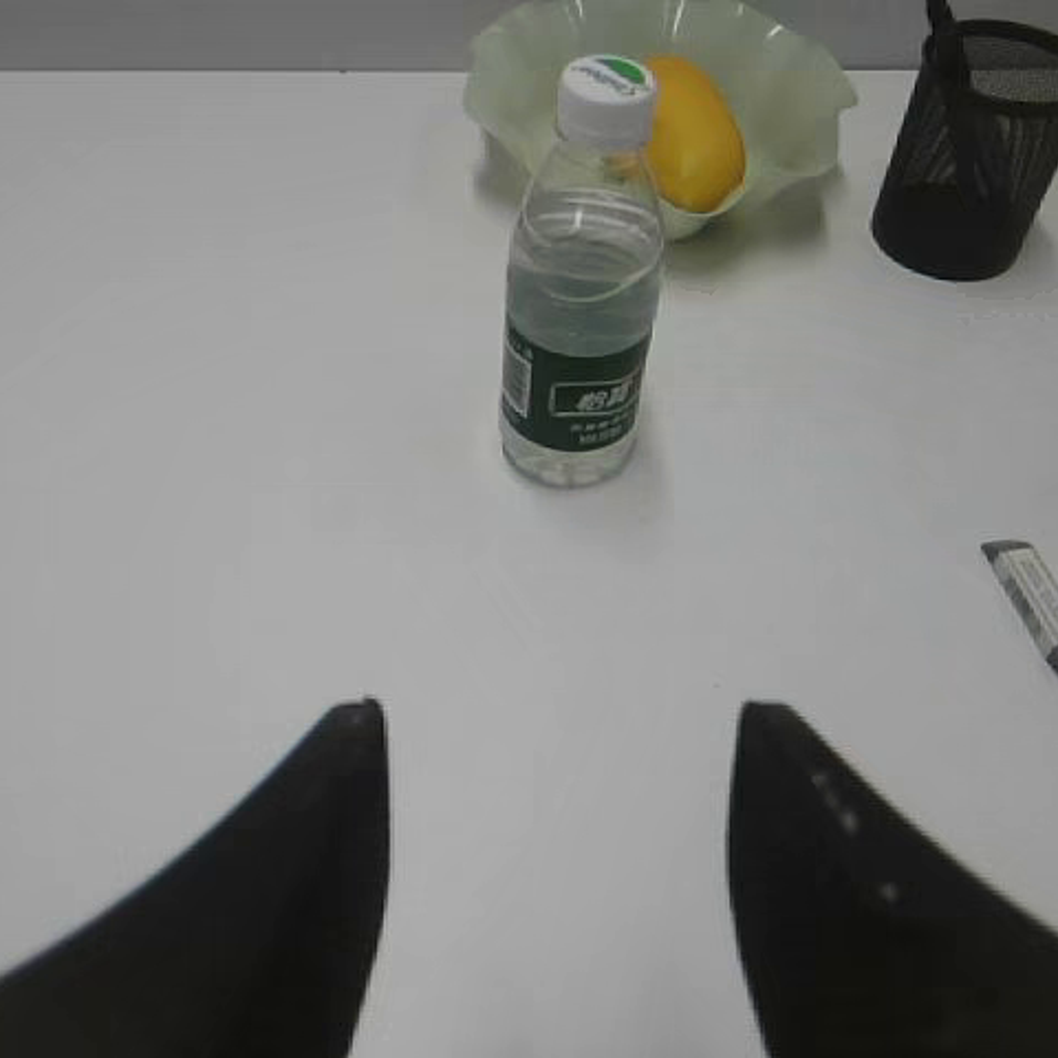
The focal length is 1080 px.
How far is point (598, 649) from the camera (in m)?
0.408
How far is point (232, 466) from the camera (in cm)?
45.8
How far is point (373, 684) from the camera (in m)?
0.393
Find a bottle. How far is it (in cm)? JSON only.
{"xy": [585, 247], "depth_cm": 37.7}
